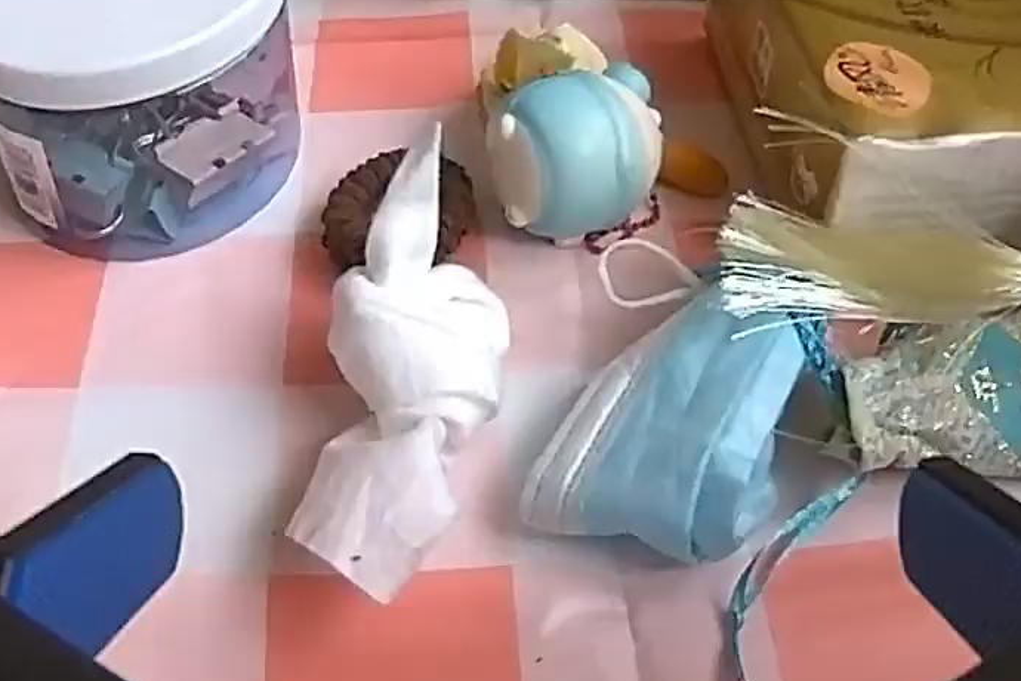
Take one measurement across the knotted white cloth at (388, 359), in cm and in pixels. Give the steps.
Actual size ≈ 4.1 cm
Edge pixels: (328, 348), (500, 381)
Size in pixels = √((500 - 328)² + (381 - 348)²) = 175 px
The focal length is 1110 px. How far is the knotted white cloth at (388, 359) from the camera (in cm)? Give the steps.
Depth = focal length · actual size / size in pixels = 1110 · 4.1 / 175 = 26.0 cm
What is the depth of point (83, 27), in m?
0.275
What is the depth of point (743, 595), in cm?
23.6
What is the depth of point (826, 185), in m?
0.284
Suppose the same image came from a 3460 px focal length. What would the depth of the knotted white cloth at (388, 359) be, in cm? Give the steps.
Depth = focal length · actual size / size in pixels = 3460 · 4.1 / 175 = 81.1 cm
